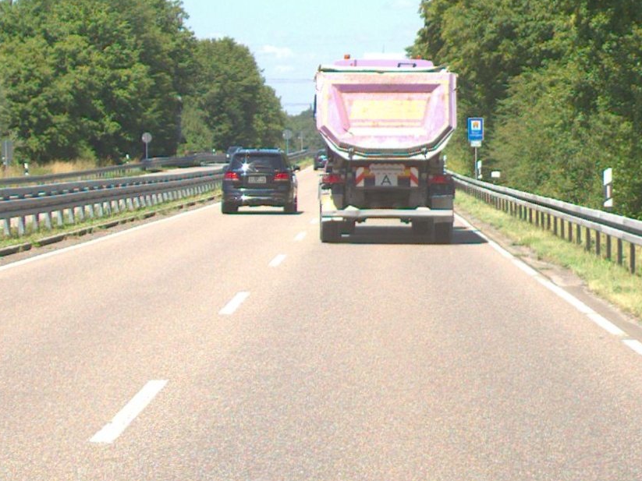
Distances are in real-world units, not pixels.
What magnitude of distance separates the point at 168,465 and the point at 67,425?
6.87 feet

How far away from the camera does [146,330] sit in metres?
23.7

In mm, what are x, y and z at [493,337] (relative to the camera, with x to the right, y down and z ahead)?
(1480, 823, 22948)

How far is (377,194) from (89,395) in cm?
3018

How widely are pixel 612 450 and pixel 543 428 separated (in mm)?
1053

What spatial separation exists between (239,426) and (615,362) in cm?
539

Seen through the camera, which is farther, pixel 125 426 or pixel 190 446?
pixel 125 426

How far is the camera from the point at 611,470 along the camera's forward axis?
44.0 ft

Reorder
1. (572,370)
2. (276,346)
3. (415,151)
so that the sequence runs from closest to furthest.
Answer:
(572,370)
(276,346)
(415,151)

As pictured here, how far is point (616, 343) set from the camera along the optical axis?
2211 centimetres

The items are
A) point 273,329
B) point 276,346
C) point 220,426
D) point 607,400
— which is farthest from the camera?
point 273,329

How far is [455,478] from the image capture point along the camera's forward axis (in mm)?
13040

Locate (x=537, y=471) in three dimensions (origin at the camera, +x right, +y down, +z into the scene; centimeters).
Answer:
(108, 114, 1335)

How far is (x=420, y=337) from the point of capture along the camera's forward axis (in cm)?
2296

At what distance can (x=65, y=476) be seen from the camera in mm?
13161

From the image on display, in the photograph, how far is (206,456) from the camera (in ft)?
45.9

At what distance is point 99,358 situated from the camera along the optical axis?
67.1 feet

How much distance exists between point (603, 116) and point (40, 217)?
26971 mm

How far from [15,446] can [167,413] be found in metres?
1.90

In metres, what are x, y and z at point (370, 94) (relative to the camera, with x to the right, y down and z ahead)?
(0.88, -2.54, 46.90)

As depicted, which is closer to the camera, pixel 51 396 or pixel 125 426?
pixel 125 426

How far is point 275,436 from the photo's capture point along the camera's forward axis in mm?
14951

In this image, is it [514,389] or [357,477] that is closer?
[357,477]
